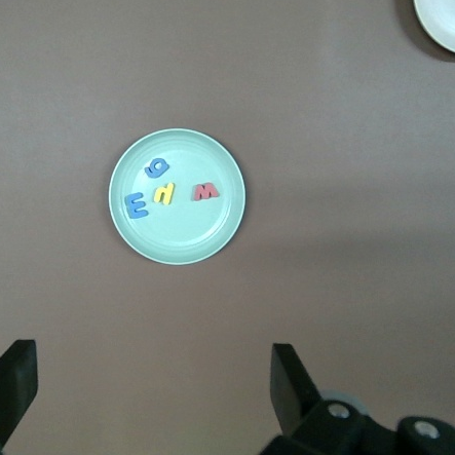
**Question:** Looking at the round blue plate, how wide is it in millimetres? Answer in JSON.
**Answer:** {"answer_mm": 200}

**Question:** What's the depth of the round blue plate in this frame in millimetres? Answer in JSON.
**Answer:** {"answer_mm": 604}

